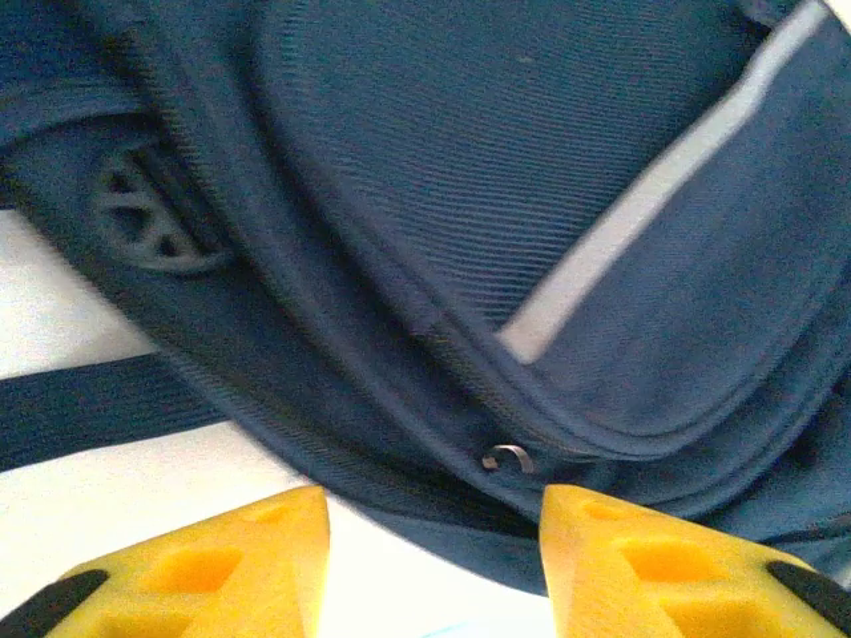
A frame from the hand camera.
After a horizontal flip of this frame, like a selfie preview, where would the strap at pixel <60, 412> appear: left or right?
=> right
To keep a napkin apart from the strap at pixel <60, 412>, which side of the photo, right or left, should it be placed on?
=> right
